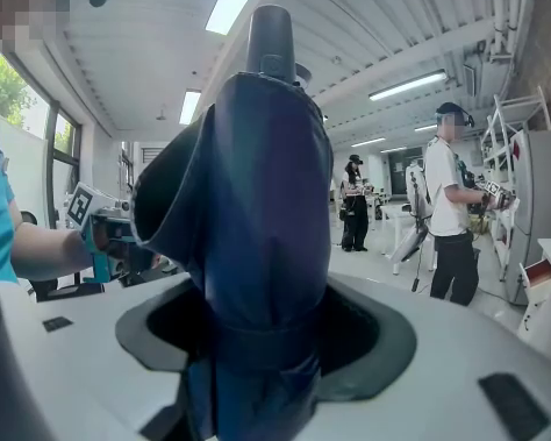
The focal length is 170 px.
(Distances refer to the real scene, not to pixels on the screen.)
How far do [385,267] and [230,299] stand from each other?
2838mm

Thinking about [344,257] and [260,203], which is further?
[344,257]

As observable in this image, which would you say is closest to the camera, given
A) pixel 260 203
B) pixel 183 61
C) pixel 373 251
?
pixel 260 203

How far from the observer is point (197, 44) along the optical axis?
1.27 m

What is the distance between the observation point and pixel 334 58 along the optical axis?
174.2 cm

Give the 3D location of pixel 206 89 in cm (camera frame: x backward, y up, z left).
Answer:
(-202.4, 189.7, 100.4)

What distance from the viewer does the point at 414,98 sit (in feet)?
8.97

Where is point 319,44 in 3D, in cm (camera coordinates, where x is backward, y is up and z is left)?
(-148.2, 206.7, -57.6)

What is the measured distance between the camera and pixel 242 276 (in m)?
0.07

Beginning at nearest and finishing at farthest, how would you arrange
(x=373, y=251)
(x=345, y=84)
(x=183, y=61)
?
(x=183, y=61), (x=345, y=84), (x=373, y=251)

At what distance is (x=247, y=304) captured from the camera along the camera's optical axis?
2.83 inches

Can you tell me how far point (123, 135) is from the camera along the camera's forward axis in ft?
10.12

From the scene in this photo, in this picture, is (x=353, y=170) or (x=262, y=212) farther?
(x=353, y=170)

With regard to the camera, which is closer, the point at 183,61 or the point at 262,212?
the point at 262,212

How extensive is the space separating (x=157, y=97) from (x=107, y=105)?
101.7 centimetres

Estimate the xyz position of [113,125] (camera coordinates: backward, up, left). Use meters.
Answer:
(-2.642, 1.986, 3.606)

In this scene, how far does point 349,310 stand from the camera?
0.258ft

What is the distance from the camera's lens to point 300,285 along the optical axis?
0.07 metres

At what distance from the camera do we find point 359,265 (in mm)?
2518

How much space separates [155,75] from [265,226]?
2.96 m

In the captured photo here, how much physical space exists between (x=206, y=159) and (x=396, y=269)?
266.1cm

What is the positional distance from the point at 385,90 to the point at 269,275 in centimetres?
318.2
